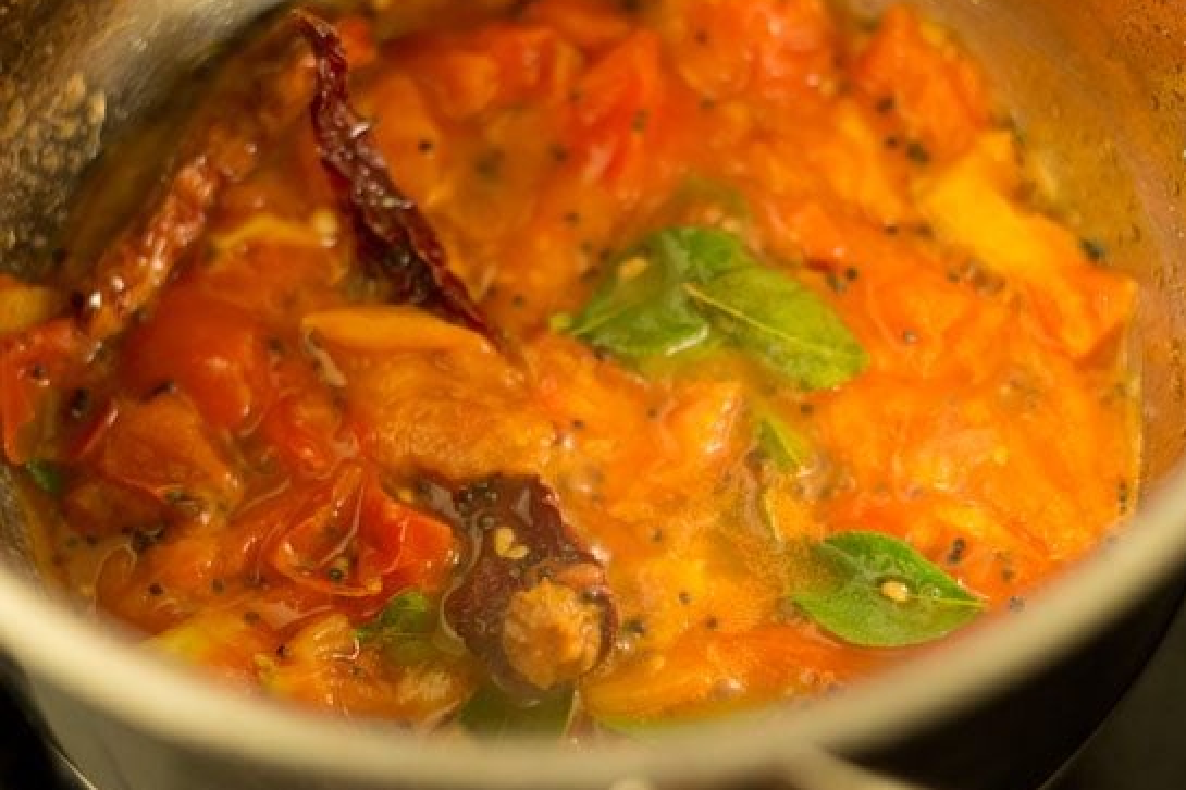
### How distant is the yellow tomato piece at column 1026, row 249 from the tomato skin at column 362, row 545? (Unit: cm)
10.2 cm

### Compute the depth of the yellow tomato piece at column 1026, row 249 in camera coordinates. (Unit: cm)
37.3 cm

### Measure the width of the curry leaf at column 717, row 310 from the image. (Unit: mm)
15 mm

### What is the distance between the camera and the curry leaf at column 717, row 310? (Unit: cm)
36.0 cm

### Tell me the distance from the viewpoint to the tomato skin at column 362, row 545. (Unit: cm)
34.5 cm

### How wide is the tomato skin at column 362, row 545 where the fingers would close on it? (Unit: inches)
0.7 in

